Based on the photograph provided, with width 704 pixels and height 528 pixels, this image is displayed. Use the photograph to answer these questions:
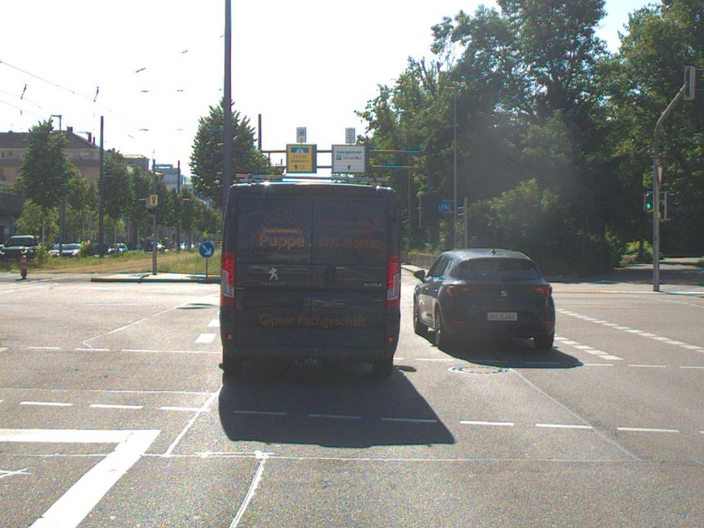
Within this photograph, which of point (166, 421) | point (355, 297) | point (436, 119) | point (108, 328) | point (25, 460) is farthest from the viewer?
point (436, 119)

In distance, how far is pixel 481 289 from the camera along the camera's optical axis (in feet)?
48.4

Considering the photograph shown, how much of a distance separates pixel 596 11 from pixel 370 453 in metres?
55.0

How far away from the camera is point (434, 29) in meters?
65.4

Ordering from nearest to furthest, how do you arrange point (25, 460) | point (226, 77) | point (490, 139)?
1. point (25, 460)
2. point (226, 77)
3. point (490, 139)

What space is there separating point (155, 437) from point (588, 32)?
191 feet

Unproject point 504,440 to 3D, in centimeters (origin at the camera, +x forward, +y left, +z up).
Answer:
(856, -125, -138)

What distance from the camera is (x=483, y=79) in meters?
60.3

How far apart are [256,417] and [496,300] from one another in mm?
6119

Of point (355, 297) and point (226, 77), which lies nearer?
point (355, 297)

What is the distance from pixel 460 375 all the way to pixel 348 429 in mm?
3694

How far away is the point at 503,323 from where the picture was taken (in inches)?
578

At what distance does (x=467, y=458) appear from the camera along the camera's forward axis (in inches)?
308

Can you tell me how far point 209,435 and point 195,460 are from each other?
2.87 feet

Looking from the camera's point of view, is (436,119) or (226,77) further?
(436,119)

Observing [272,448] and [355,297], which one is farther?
[355,297]

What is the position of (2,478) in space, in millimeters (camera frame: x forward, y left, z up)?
(6869, 2302, -1342)

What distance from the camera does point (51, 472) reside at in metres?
6.98

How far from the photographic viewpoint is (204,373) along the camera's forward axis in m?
12.2

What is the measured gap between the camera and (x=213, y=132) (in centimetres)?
4771

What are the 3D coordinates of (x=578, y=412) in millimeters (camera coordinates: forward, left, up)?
(9987, -2168, -1355)

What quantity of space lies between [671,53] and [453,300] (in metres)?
52.7

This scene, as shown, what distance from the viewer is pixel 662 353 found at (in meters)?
15.1
